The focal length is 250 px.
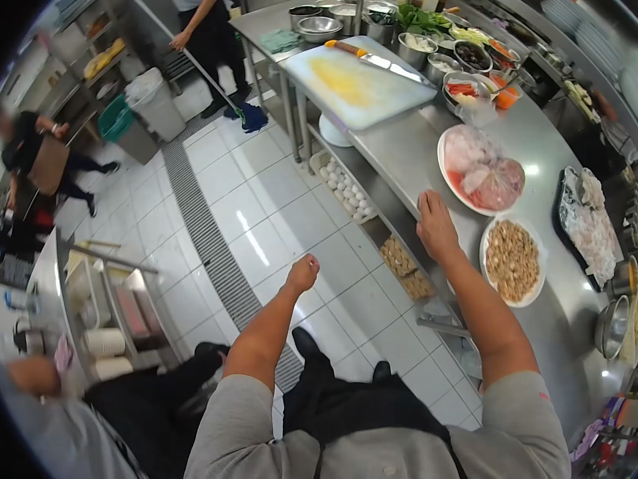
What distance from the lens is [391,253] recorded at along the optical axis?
1.041 meters

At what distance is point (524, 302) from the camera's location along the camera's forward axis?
417mm

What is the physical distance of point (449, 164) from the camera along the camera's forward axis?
0.518 meters

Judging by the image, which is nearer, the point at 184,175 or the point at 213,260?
the point at 213,260

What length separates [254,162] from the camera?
1.545 metres

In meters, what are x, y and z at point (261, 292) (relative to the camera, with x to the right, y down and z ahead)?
(-0.348, 0.310, 1.409)

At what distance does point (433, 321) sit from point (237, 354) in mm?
1045

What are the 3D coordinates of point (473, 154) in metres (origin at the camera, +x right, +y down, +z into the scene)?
(0.364, -0.205, 0.472)

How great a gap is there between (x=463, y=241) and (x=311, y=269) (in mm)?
390

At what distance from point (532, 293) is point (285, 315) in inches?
23.73

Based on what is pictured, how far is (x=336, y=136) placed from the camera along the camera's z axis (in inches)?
36.85

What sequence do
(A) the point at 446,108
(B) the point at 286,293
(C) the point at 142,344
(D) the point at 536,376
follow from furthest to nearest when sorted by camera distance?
(C) the point at 142,344 > (A) the point at 446,108 > (B) the point at 286,293 > (D) the point at 536,376

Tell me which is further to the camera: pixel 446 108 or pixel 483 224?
pixel 446 108

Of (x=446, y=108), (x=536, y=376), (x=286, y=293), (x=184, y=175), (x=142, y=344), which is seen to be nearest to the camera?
(x=536, y=376)

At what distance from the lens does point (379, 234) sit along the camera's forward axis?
112.6cm

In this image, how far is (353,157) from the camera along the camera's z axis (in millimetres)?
938

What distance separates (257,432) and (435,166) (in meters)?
0.662

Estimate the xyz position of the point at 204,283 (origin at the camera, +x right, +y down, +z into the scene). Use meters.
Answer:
(-0.692, 0.262, 1.346)

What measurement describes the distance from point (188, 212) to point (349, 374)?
1393 mm

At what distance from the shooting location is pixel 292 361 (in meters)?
1.222

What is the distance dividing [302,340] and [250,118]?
1.547 metres

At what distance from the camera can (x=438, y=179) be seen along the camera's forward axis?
553 mm

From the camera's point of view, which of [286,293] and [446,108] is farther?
[446,108]
